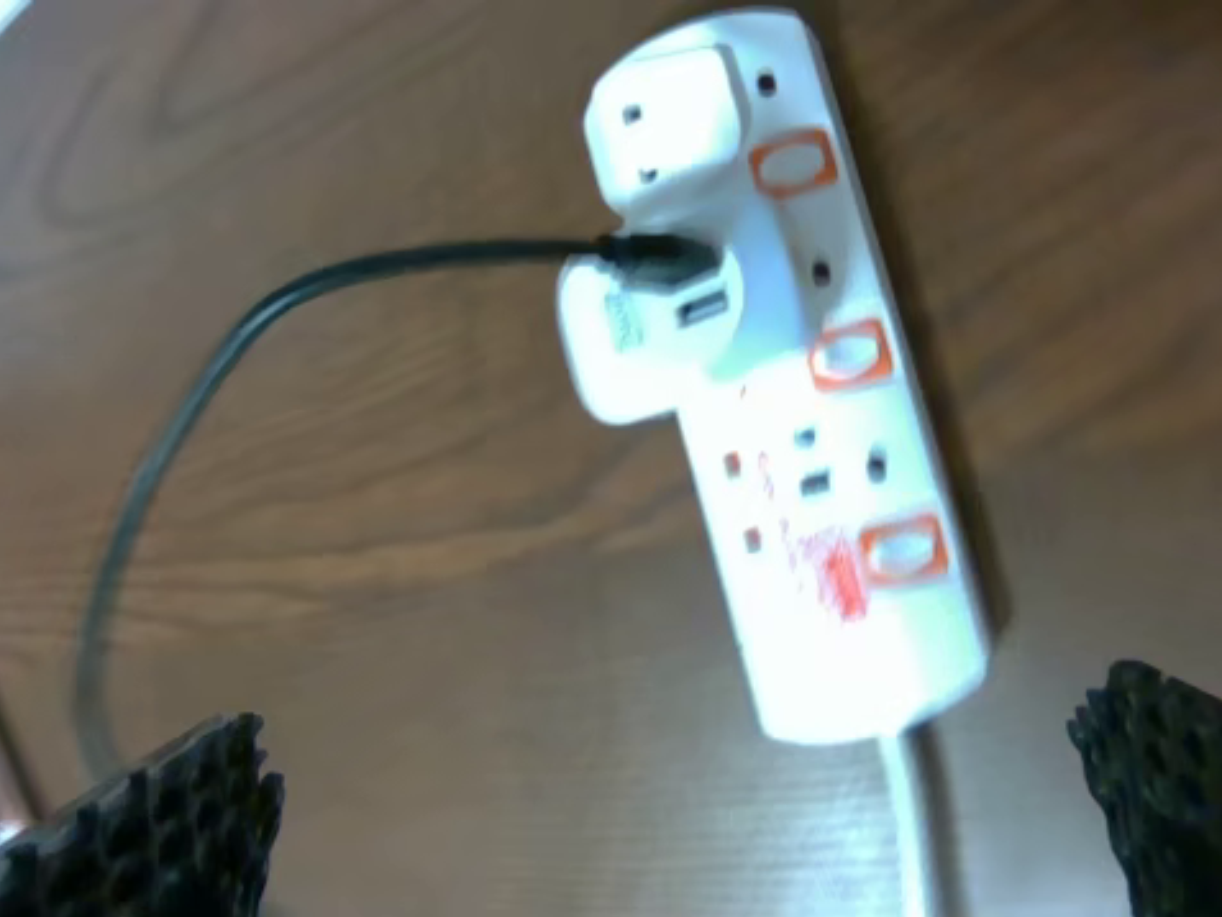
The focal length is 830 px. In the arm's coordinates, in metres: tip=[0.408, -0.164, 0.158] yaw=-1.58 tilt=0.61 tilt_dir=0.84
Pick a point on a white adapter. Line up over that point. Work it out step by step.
White adapter: at (757, 347)
Spot straight below the gripper: (896, 571)
Gap right in the picture: about -0.030 m
Gap up in the picture: about 0.058 m
Picture right, in the arm's axes = (cos(yaw), sin(yaw)) = (cos(-1.58), sin(-1.58)) = (-0.009, -1.000)
Picture up, in the arm's axes = (-sin(yaw), cos(yaw)) = (1.000, -0.009)
Move = gap right * picture right + gap up * picture up = -0.030 * (-0.009, -1.000) + 0.058 * (1.000, -0.009) = (0.058, 0.029) m
Target = tip + move = (0.408, -0.164) + (0.058, 0.029) = (0.466, -0.135) m
Distance to move = sqrt(0.058^2 + 0.029^2) = 0.065 m
Already lined up (within 0.02 m)? 0.065 >= 0.02, so no
